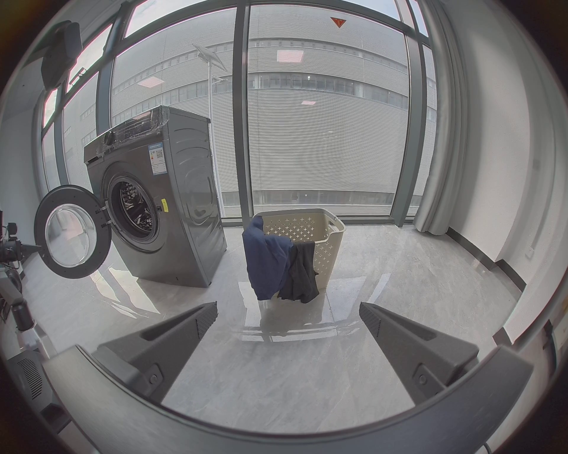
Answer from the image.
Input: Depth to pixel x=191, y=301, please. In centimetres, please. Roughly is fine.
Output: I'd say 65 centimetres.
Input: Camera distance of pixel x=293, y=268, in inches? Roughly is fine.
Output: The depth is 22 inches.
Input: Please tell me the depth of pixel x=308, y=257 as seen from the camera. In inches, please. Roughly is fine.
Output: Maybe 22 inches.
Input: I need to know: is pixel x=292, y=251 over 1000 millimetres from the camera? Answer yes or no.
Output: no
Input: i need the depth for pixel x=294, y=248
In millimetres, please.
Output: Roughly 544 millimetres.
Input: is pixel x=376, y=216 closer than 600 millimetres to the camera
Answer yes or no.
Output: no
